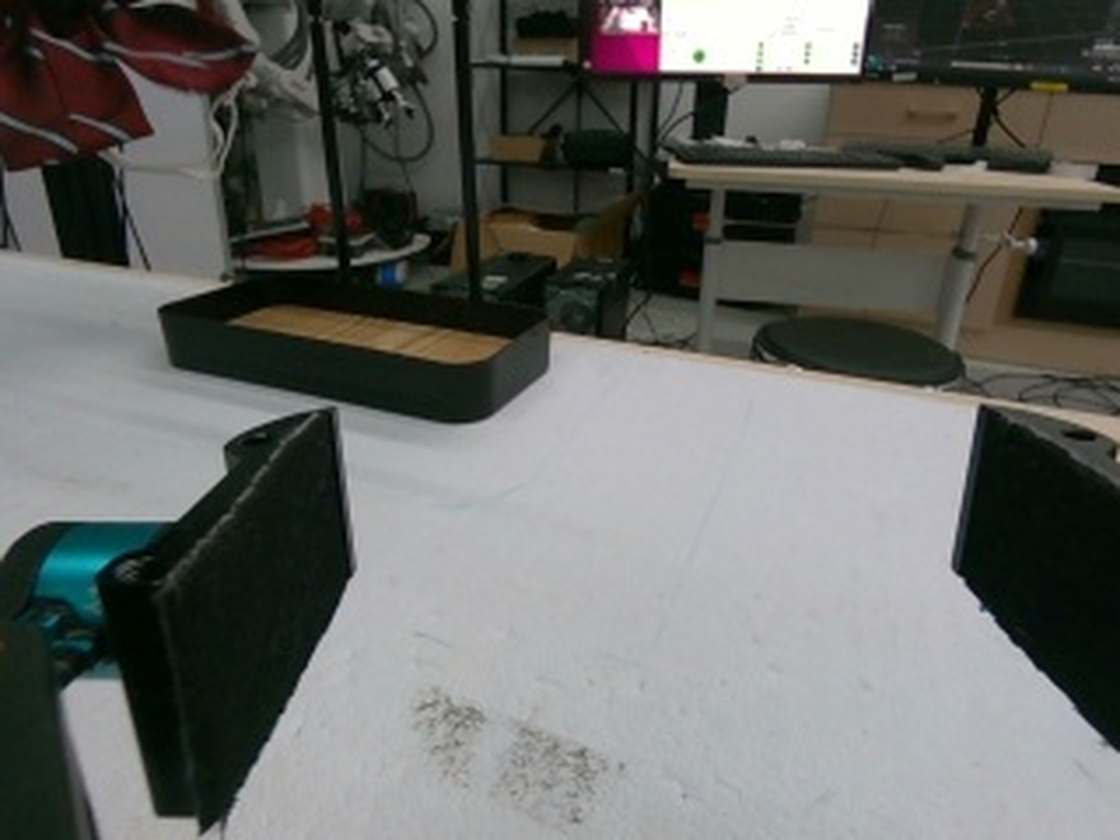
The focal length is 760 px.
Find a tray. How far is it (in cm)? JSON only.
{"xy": [358, 358], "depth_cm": 35.9}
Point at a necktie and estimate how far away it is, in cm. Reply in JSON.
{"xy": [96, 68], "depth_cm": 36.5}
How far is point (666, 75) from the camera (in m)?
1.633
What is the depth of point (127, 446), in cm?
32.3
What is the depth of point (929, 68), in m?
1.586
